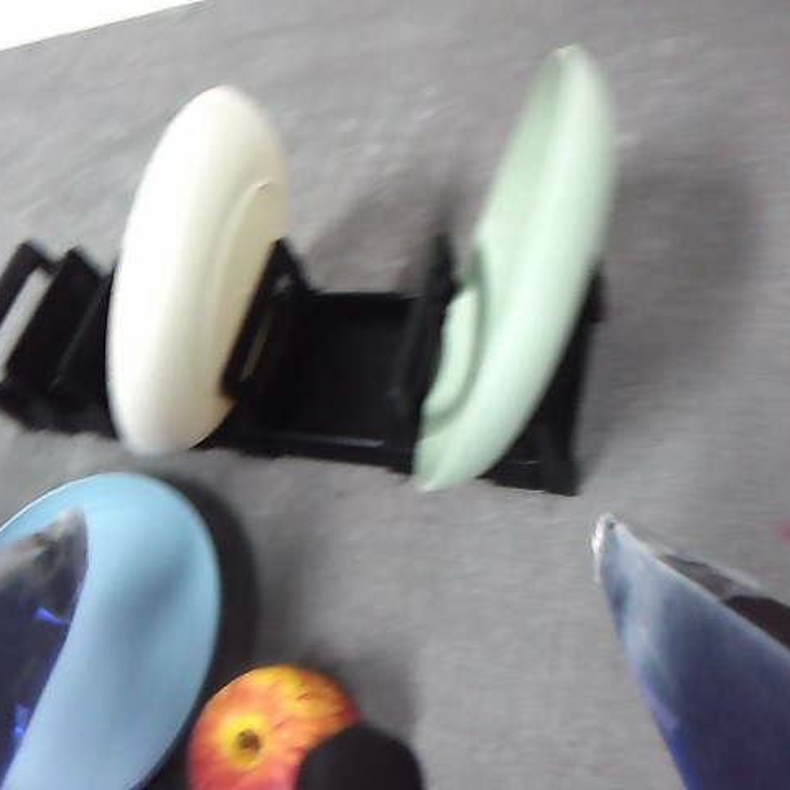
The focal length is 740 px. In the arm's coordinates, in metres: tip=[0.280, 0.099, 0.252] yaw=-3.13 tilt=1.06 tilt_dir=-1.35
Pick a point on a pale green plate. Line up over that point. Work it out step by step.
Pale green plate: at (515, 308)
Spot straight below the gripper: (538, 780)
Gap right in the image ≈ 0.033 m, ignoring height (the point only appears left of the landing spot because of the viewpoint)
Gap up in the image ≈ 0.111 m
Image right, in the arm's axes = (cos(yaw), sin(yaw)) = (cos(-3.13), sin(-3.13)) = (-1.000, -0.012)
Image up, in the arm's axes = (-sin(yaw), cos(yaw)) = (0.012, -1.000)
Move = gap right × image right + gap up × image up = 0.033 × (-1.000, -0.012) + 0.111 × (0.012, -1.000) = (-0.032, -0.111) m
Goal = tip + move = (0.280, 0.099) + (-0.032, -0.111) = (0.248, -0.012) m
Distance to move = √((-0.032)² + (-0.111)²) = 0.116 m
Lined up already (within 0.02 m)? 0.116 ≥ 0.02, so no
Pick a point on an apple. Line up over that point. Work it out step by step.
Apple: at (255, 731)
Spot straight below the gripper: (538, 780)
Gap right in the image ≈ -0.105 m
Gap up in the image ≈ 0.014 m
Image right, in the arm's axes = (cos(yaw), sin(yaw)) = (cos(-3.13), sin(-3.13)) = (-1.000, -0.012)
Image up, in the arm's axes = (-sin(yaw), cos(yaw)) = (0.012, -1.000)
Move = gap right × image right + gap up × image up = -0.105 × (-1.000, -0.012) + 0.014 × (0.012, -1.000) = (0.105, -0.013) m
Goal = tip + move = (0.280, 0.099) + (0.105, -0.013) = (0.385, 0.086) m
Distance to move = √(0.105² + (-0.013)²) = 0.106 m
Lined up already (within 0.02 m)? 0.106 ≥ 0.02, so no
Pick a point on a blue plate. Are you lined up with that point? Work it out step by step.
Blue plate: at (124, 687)
Spot straight below the gripper: (538, 780)
Gap right in the image ≈ -0.217 m
Gap up in the image ≈ 0.059 m
Image right, in the arm's axes = (cos(yaw), sin(yaw)) = (cos(-3.13), sin(-3.13)) = (-1.000, -0.012)
Image up, in the arm's axes = (-sin(yaw), cos(yaw)) = (0.012, -1.000)
Move = gap right × image right + gap up × image up = -0.217 × (-1.000, -0.012) + 0.059 × (0.012, -1.000) = (0.218, -0.056) m
Goal = tip + move = (0.280, 0.099) + (0.218, -0.056) = (0.498, 0.043) m
Distance to move = √(0.218² + (-0.056)²) = 0.225 m
Lined up (within 0.02 m)? 0.225 ≥ 0.02, so no
